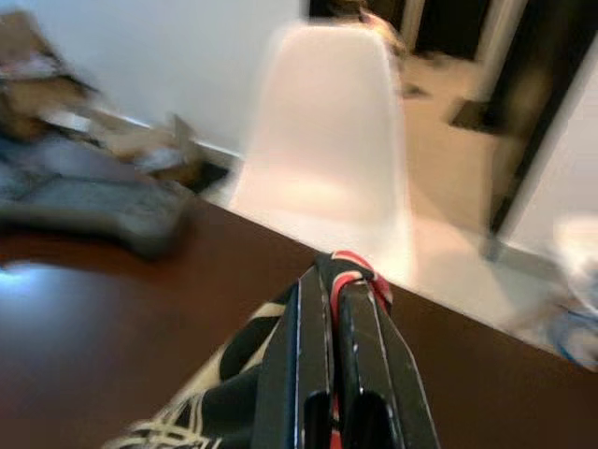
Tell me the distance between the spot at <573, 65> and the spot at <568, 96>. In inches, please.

Roughly 3.2 in in a straight line.

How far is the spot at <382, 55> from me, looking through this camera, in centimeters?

Around 78.7 cm.

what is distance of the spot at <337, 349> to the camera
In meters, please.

0.076 m, roughly.

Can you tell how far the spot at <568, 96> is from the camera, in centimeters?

It's 104.0 cm away.

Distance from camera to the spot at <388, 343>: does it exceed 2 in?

Yes.

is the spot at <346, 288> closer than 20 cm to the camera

Yes.

